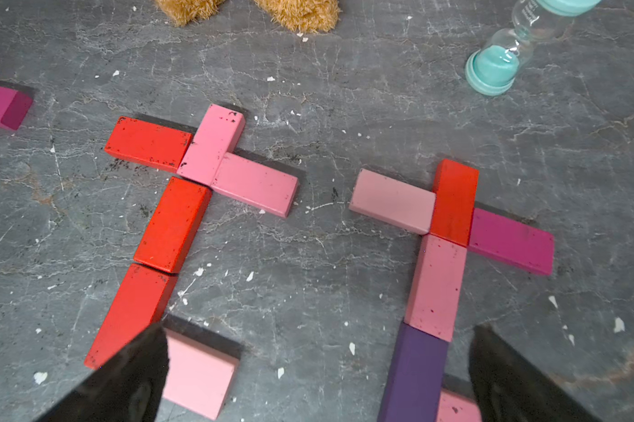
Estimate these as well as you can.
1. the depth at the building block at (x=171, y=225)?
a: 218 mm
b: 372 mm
a
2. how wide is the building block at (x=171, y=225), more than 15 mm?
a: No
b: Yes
b
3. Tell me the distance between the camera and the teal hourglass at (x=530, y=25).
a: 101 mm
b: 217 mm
b
